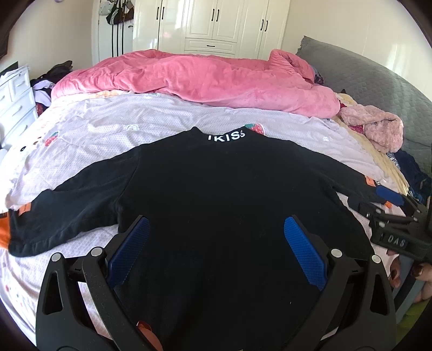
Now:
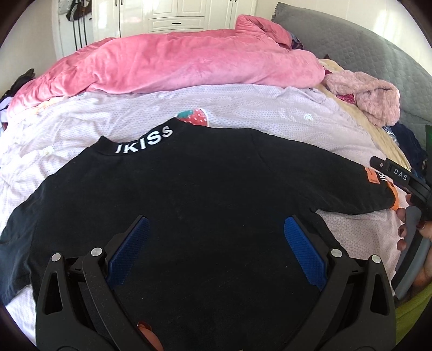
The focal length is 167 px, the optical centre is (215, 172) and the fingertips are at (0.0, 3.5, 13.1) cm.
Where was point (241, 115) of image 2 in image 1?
[284, 132]
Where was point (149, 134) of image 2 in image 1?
[232, 132]
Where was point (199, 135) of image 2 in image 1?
[262, 140]
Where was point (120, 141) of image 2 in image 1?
[208, 133]
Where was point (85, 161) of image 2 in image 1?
[183, 139]
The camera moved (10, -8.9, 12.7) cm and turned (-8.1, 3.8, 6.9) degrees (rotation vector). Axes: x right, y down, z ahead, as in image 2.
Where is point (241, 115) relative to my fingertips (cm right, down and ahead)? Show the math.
Match in image 1: (284, 132)
Lens distortion: too large to triangulate
Depth by eye ≈ 30.8 cm
Right of the camera ≈ 5.0 cm
Down from the camera ≈ -11.1 cm
Offset = (right, down, depth) − fingertips = (5.0, -11.1, 30.8) − (0.0, 3.5, 13.1) = (5.0, -14.6, 17.7) cm
Between the fingers? no
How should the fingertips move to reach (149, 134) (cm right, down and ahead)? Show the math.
Match in image 1: (232, 132)
Lens distortion: too large to triangulate
Depth by eye ≈ 23.7 cm
Right of the camera ≈ -10.2 cm
Down from the camera ≈ -5.9 cm
Offset = (right, down, depth) − fingertips = (-10.2, -5.9, 23.7) − (0.0, 3.5, 13.1) = (-10.2, -9.4, 10.6) cm
Between the fingers? no
